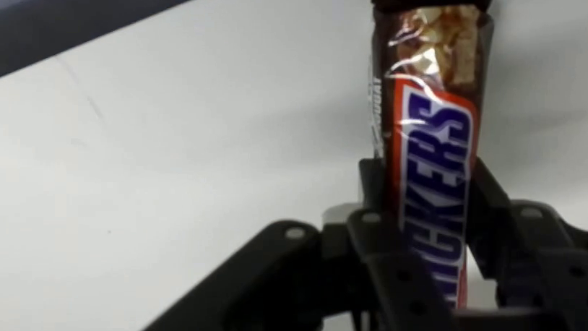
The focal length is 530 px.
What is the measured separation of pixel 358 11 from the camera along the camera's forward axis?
0.496 feet

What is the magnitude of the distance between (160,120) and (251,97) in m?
0.032

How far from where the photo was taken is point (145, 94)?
0.559ft

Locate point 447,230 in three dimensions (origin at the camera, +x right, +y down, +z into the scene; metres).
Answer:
(0.043, 0.018, 0.145)

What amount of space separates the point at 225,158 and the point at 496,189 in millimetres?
99

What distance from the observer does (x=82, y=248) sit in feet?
0.770

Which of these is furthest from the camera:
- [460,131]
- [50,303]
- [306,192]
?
[50,303]

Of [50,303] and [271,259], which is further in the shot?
[50,303]

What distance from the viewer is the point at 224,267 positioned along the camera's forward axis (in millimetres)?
109

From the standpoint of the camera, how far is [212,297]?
10.1 cm

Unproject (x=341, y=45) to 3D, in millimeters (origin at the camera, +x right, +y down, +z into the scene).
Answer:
(15, -37, 161)

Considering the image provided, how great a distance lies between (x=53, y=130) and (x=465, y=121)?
0.432 feet

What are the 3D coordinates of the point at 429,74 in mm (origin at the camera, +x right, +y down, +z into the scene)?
(35, -23, 132)

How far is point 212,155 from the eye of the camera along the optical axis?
7.70 inches

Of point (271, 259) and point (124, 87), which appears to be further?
point (124, 87)

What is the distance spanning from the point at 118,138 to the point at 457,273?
11.9 centimetres

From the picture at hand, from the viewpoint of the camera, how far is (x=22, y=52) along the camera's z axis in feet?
0.535

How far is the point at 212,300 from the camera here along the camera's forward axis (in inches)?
3.93

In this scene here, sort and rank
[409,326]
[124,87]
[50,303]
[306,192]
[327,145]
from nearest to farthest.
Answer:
[409,326] → [124,87] → [327,145] → [306,192] → [50,303]

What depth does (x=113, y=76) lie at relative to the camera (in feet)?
0.538

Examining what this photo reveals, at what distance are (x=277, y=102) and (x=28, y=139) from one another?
0.276 feet

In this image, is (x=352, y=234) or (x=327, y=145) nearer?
(x=352, y=234)
